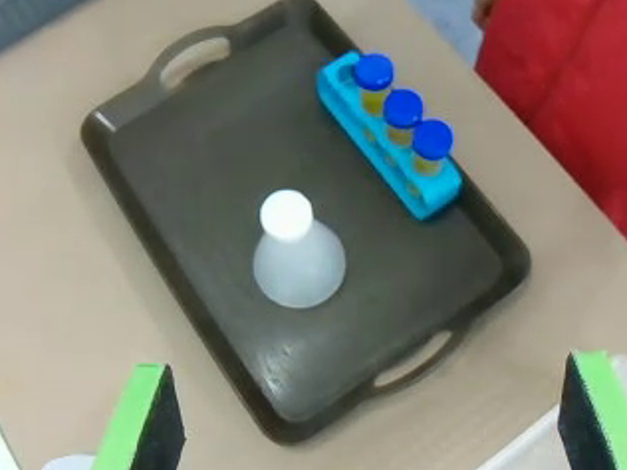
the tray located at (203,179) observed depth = 70cm.
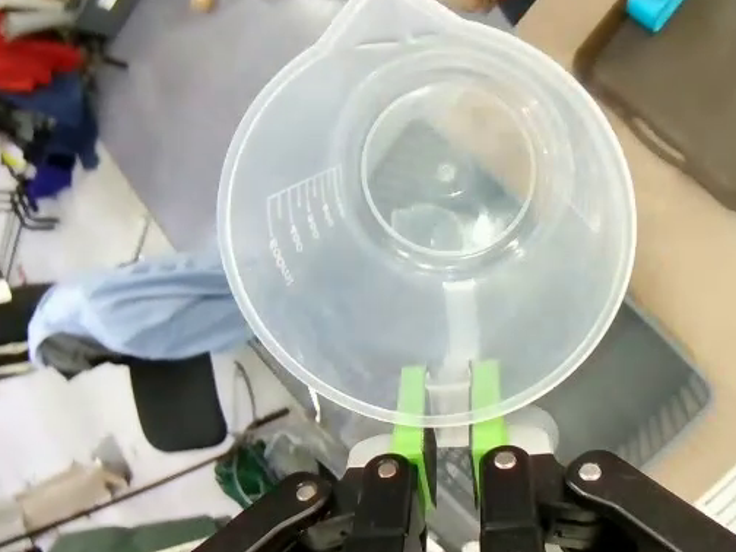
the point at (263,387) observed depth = 203cm.
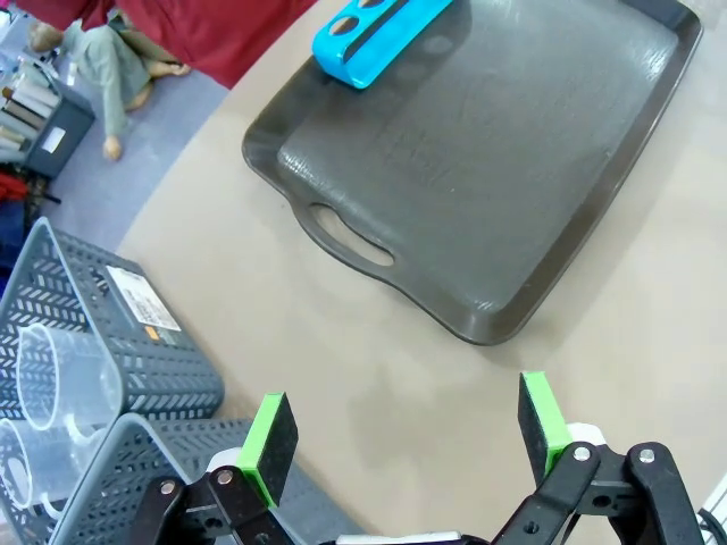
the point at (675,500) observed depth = 6cm.
